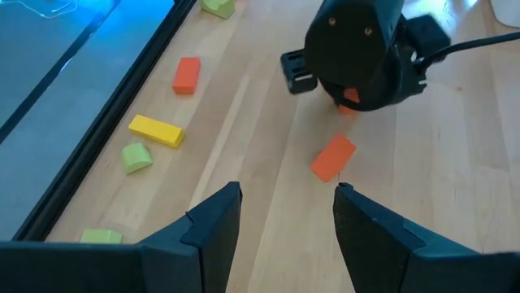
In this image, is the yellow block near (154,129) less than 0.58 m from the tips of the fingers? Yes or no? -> yes
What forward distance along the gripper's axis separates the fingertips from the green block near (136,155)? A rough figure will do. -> 0.22 m
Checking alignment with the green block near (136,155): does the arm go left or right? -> left
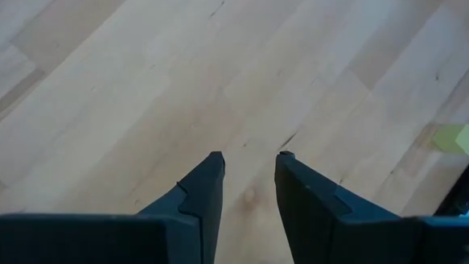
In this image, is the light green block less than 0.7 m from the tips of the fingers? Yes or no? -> yes
